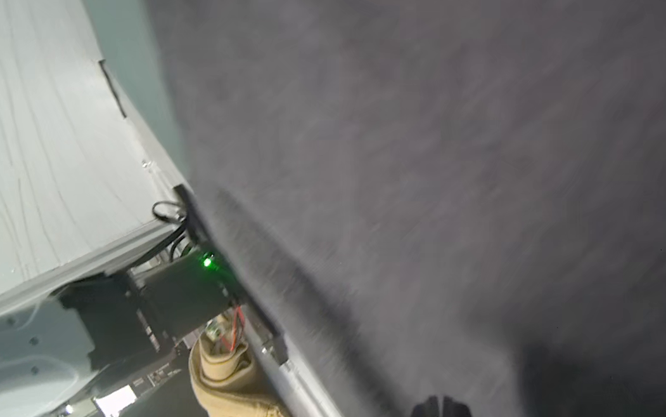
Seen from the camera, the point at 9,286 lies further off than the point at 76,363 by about 40.9 centimeters.
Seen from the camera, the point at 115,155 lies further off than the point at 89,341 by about 29.9 centimeters.
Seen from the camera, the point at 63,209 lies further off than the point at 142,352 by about 30.5 centimeters.
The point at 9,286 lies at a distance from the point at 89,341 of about 48.7 centimeters.
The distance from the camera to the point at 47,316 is 33.6 centimeters.
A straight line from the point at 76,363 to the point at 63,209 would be 40.7 centimeters long.
